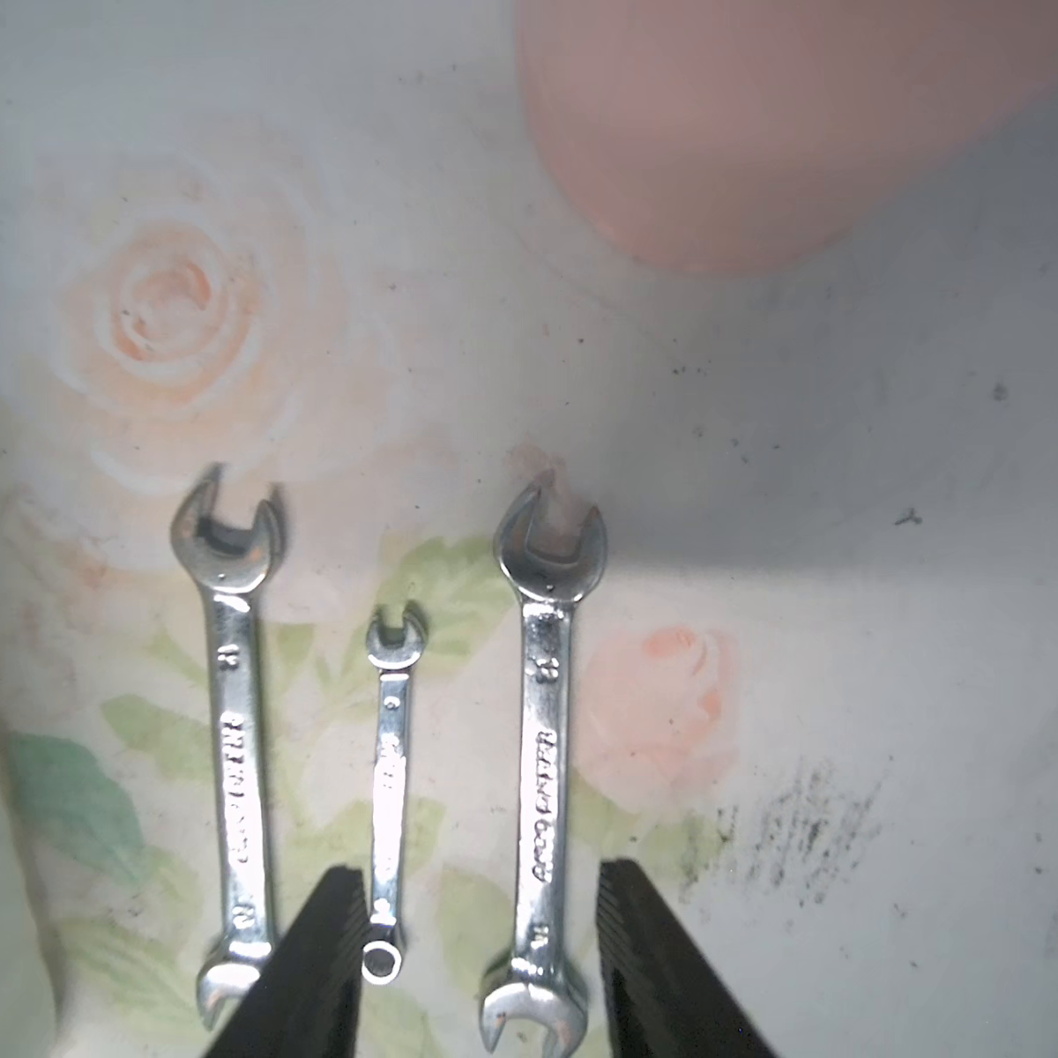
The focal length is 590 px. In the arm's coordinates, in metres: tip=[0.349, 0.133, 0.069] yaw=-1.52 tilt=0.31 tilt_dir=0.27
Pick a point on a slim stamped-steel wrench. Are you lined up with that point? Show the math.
Slim stamped-steel wrench: pixel (390, 655)
Spot straight below the gripper: (481, 710)
Error right in the picture ≈ -0.023 m
Error up in the picture ≈ 0.014 m
Picture right, in the arm's axes = (cos(yaw), sin(yaw)) = (cos(-1.52), sin(-1.52)) = (0.051, -0.999)
Picture up, in the arm's axes = (-sin(yaw), cos(yaw)) = (0.999, 0.051)
Move = error right × picture right + error up × picture up = -0.023 × (0.051, -0.999) + 0.014 × (0.999, 0.051) = (0.013, 0.024) m
Goal = tip + move = (0.349, 0.133) + (0.013, 0.024) = (0.362, 0.157) m
Distance to move = √(0.013² + 0.024²) = 0.027 m
Lined up (within 0.02 m)? 0.027 ≥ 0.02, so no
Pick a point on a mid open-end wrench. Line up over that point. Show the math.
Mid open-end wrench: pixel (231, 556)
Spot straight below the gripper: (481, 710)
Error right in the picture ≈ -0.062 m
Error up in the picture ≈ 0.038 m
Picture right, in the arm's axes = (cos(yaw), sin(yaw)) = (cos(-1.52), sin(-1.52)) = (0.051, -0.999)
Picture up, in the arm's axes = (-sin(yaw), cos(yaw)) = (0.999, 0.051)
Move = error right × picture right + error up × picture up = -0.062 × (0.051, -0.999) + 0.038 × (0.999, 0.051) = (0.035, 0.064) m
Goal = tip + move = (0.349, 0.133) + (0.035, 0.064) = (0.384, 0.197) m
Distance to move = √(0.035² + 0.064²) = 0.073 m
Already lined up (within 0.02 m)? 0.073 ≥ 0.02, so no
